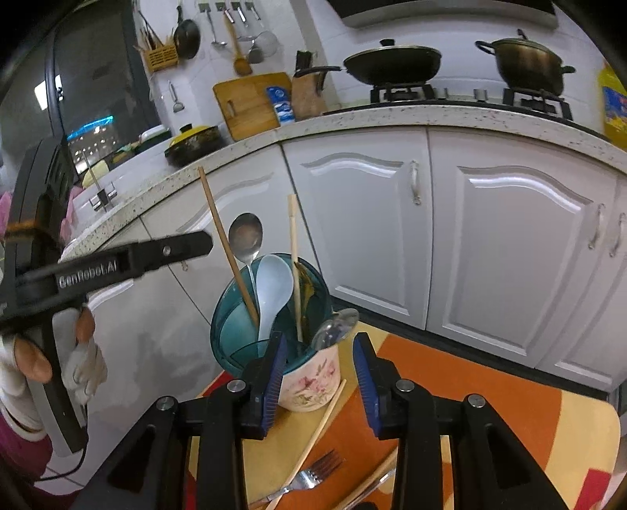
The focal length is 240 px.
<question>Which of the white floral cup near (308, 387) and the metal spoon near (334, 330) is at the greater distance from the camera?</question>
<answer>The white floral cup is further.</answer>
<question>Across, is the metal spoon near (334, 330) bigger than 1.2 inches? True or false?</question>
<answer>False.</answer>
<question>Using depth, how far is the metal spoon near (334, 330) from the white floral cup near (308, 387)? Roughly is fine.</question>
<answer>7 centimeters</answer>
